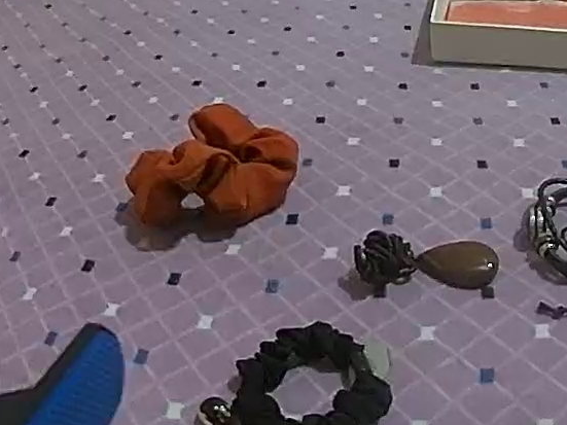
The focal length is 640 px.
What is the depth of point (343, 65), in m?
0.50
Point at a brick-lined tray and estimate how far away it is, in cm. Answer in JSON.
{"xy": [563, 3], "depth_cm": 58.2}
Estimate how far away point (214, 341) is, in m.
0.28
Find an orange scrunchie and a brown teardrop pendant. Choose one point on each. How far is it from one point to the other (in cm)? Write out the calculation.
Orange scrunchie: at (237, 166), depth ≈ 33.0 cm
Brown teardrop pendant: at (466, 263), depth ≈ 30.5 cm
Gap in the image plane ≈ 12.7 cm
Depth gap = 33.0 - 30.5 = 2.5 cm
Total distance = √(gap in the image plane² + depth gap²) = √(12.7² + 2.5²) = 12.9 cm
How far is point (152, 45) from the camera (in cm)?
54.8
